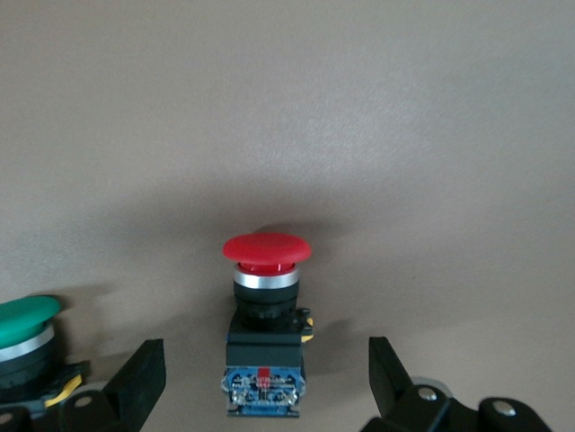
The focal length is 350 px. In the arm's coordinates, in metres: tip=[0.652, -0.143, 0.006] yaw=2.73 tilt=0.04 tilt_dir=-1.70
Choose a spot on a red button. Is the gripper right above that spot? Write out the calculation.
Red button: at (260, 252)
Where the gripper would land: (266, 344)
Error right in the image ≈ -0.001 m
Error up in the image ≈ 0.045 m
Image right, in the arm's axes = (cos(yaw), sin(yaw)) = (cos(2.73), sin(2.73)) = (-0.916, 0.400)
Image up, in the arm's axes = (-sin(yaw), cos(yaw)) = (-0.400, -0.916)
Move = error right × image right + error up × image up = -0.001 × (-0.916, 0.400) + 0.045 × (-0.400, -0.916) = (-0.017, -0.042) m
Target = tip + move = (0.652, -0.143) + (-0.017, -0.042) = (0.635, -0.185) m
Distance to move = √((-0.017)² + (-0.042)²) = 0.045 m
Lined up (within 0.02 m)? 0.045 ≥ 0.02, so no
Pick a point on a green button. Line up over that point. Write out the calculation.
Green button: at (22, 315)
Where the gripper would land: (266, 344)
Error right in the image ≈ -0.112 m
Error up in the image ≈ 0.017 m
Image right, in the arm's axes = (cos(yaw), sin(yaw)) = (cos(2.73), sin(2.73)) = (-0.916, 0.400)
Image up, in the arm's axes = (-sin(yaw), cos(yaw)) = (-0.400, -0.916)
Move = error right × image right + error up × image up = -0.112 × (-0.916, 0.400) + 0.017 × (-0.400, -0.916) = (0.096, -0.060) m
Target = tip + move = (0.652, -0.143) + (0.096, -0.060) = (0.748, -0.203) m
Distance to move = √(0.096² + (-0.060)²) = 0.113 m
Lined up before the move (within 0.02 m)? 0.113 ≥ 0.02, so no
